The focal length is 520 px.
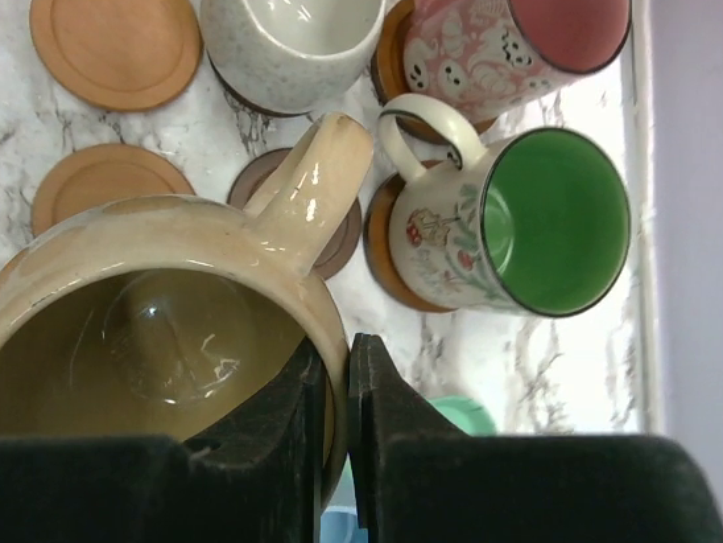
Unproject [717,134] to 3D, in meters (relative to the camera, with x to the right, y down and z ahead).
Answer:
(0.292, -0.113, 0.420)

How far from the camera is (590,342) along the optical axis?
440 mm

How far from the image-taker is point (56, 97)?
0.293 meters

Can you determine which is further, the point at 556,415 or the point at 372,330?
the point at 556,415

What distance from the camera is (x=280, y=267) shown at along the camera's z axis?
4.74 inches

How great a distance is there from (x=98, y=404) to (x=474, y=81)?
25.8 cm

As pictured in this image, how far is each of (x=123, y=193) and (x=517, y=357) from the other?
12.04 inches

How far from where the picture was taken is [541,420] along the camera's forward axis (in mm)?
420

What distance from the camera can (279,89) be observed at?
0.274 metres

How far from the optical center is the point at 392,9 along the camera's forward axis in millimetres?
360

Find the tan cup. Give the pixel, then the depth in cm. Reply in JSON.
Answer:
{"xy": [139, 342], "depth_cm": 16.7}

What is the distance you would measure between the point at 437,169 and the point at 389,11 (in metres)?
0.129

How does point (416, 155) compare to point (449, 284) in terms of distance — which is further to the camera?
point (416, 155)

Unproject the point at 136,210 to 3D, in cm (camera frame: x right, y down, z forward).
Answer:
(-5.2, -1.4, 12.0)

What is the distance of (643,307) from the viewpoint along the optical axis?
0.465m

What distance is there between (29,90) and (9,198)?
2.41 inches

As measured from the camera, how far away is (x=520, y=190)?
34.7cm

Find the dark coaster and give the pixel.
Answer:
(341, 234)

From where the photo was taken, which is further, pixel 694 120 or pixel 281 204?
pixel 694 120
